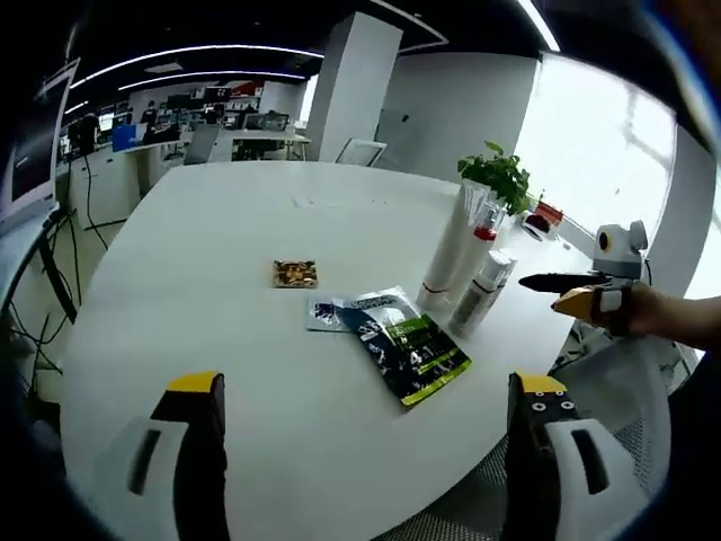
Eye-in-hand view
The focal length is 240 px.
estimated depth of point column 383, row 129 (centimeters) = 342.5
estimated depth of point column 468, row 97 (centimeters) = 221.7
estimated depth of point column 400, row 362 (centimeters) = 24.7
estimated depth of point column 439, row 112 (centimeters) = 258.6
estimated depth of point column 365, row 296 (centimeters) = 32.9
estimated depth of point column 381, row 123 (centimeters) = 342.9
